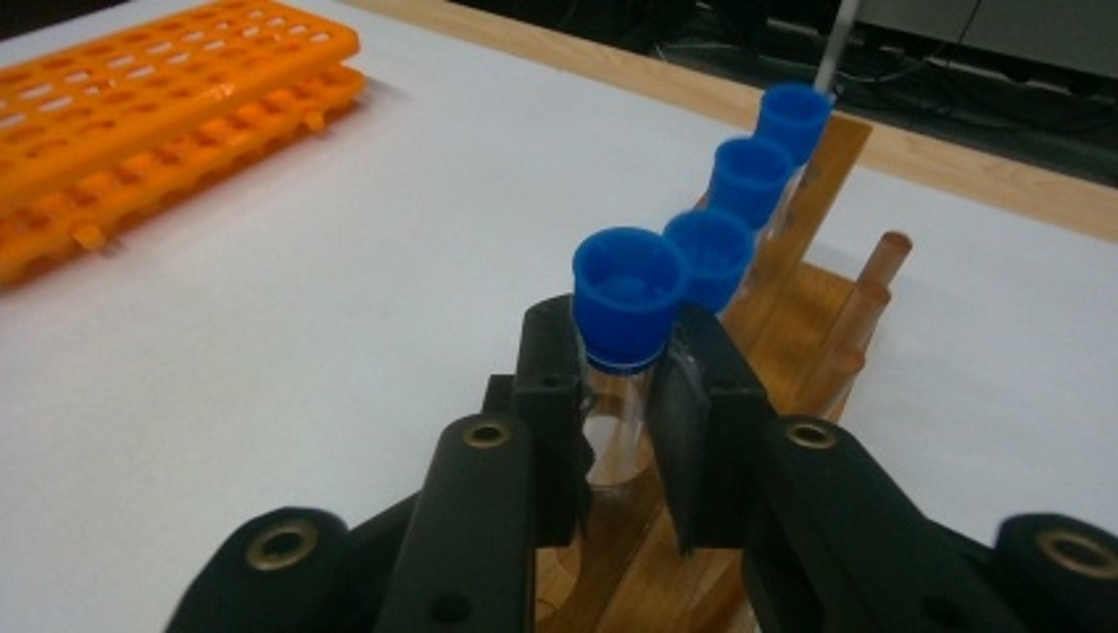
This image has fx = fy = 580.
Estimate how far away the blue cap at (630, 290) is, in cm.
7.6
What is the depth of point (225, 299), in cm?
26.7
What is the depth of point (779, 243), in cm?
16.2
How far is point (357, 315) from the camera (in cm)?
26.0
